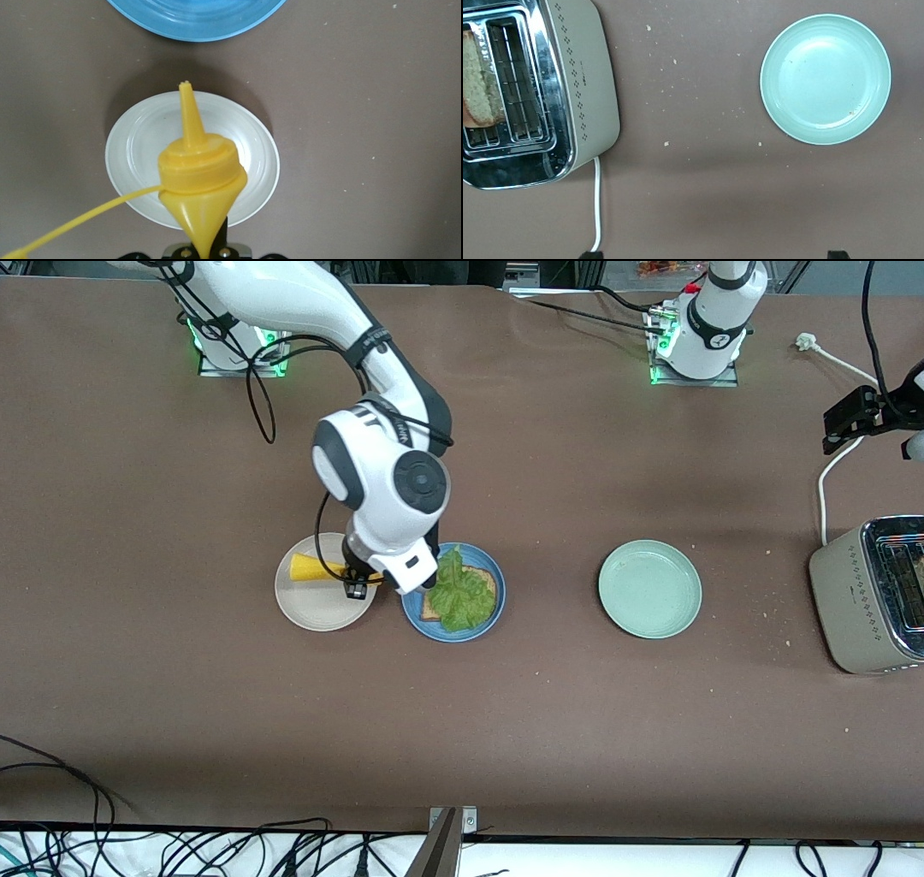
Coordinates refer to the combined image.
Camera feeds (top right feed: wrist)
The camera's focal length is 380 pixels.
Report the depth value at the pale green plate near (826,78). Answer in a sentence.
The distance from the camera to the pale green plate near (826,78) is 59 cm.

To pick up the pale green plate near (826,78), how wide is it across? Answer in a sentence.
The true width of the pale green plate near (826,78) is 20 cm.

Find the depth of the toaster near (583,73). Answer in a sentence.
The toaster near (583,73) lies at roughly 48 cm from the camera.

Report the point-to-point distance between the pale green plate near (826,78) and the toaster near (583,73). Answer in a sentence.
The Euclidean distance from the pale green plate near (826,78) to the toaster near (583,73) measures 35 cm.

